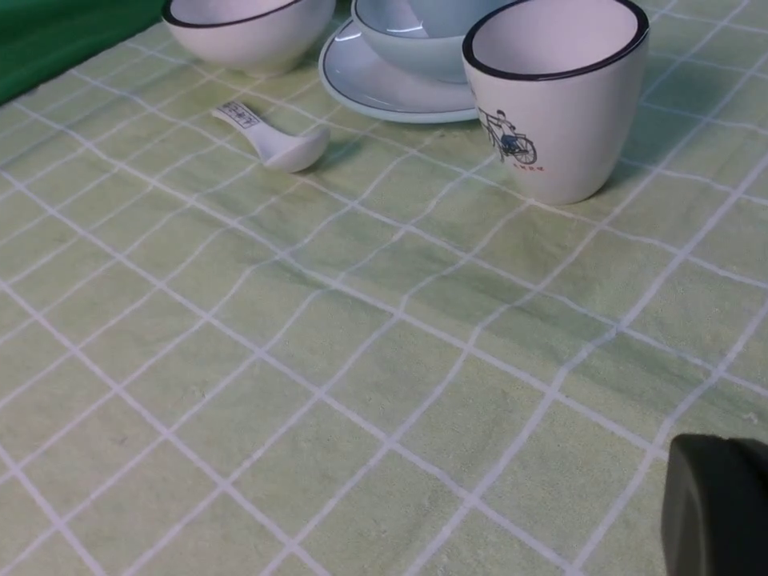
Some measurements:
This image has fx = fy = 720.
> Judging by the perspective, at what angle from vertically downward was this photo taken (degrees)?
48
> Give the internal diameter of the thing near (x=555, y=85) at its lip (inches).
2.6
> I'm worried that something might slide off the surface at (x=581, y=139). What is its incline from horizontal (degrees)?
78
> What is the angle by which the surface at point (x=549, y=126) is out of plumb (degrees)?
8
